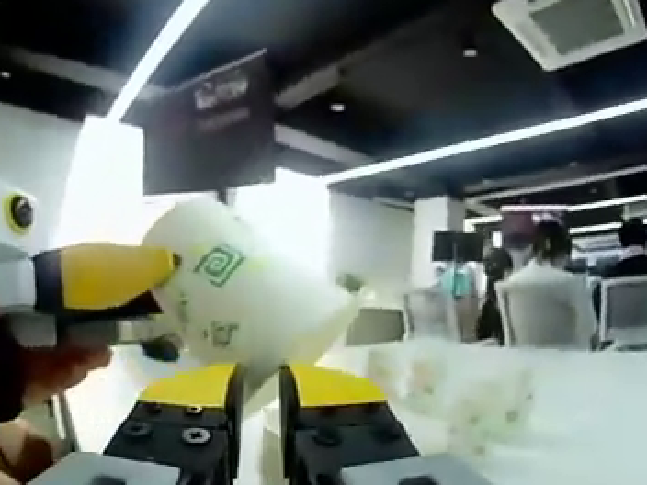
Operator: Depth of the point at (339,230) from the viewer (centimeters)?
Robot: 625.9
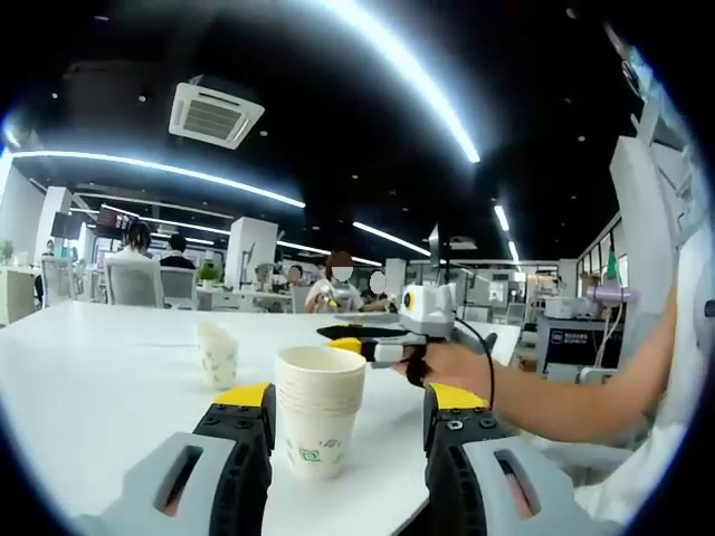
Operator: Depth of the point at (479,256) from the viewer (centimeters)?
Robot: 522.9
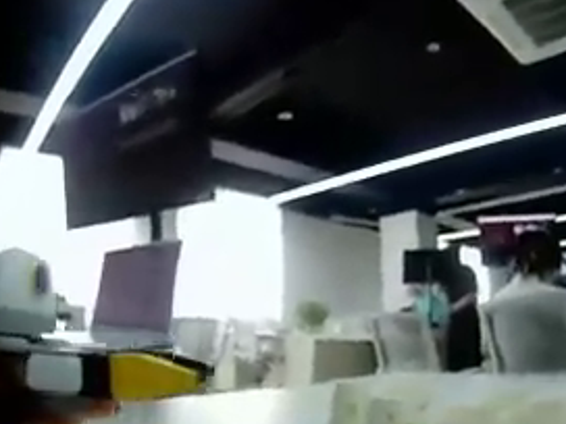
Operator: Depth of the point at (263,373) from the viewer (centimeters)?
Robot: 461.4
